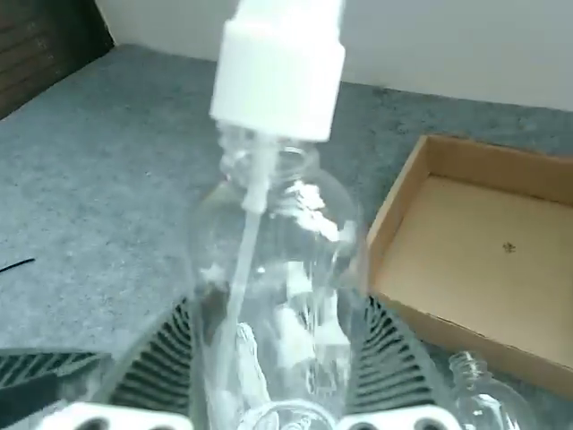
Operator: What's the camera's distance to the spot at (207, 303) (mm)? Number only.
Robot: 104
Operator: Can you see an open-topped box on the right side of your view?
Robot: Yes, on the right.
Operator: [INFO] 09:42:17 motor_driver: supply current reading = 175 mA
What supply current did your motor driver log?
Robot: The motor driver logged a supply current of 175 mA.
Operator: In three-dimensional space, how far apart are the spot at (334, 157) and the spot at (63, 218) (mm)? Number only.
Robot: 270
Operator: Could you tell me how far apart the shallow brown cardboard box at (393, 215) and the spot at (207, 303) really are (mm)? Number only.
Robot: 212
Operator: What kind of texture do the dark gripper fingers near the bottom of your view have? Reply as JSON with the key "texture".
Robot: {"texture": "ribbed"}
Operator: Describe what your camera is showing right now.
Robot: A clear bottle with a white top is between the ribbed fingers of a gripper, above a grey-blue surface with a shallow brown box and another clear bottle at the right.
